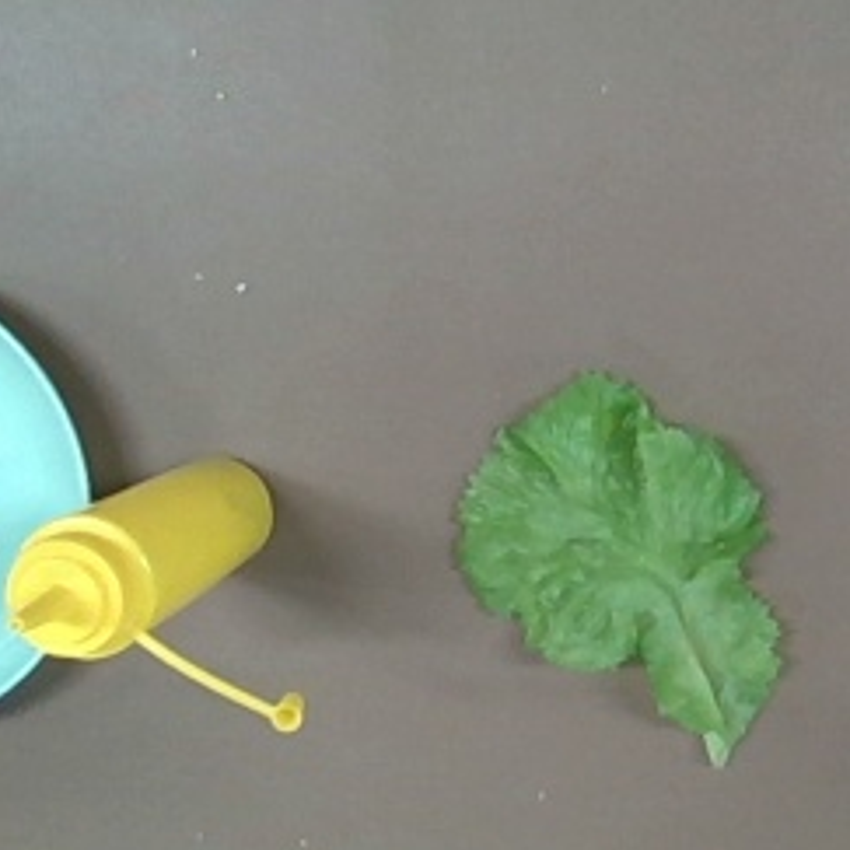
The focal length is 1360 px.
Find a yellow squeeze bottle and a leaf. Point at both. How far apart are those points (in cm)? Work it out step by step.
Yellow squeeze bottle: at (117, 564), depth ≈ 41.9 cm
Leaf: at (606, 526), depth ≈ 55.3 cm
Difference across the image ≈ 15.1 cm
Depth difference = 55.3 − 41.9 = 13.4 cm
Straight-line distance = √(difference across the image² + depth difference²) = √(15.1² + 13.4²) = 20.2 cm
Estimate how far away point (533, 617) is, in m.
0.56
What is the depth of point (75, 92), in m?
0.55
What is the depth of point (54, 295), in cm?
55.8
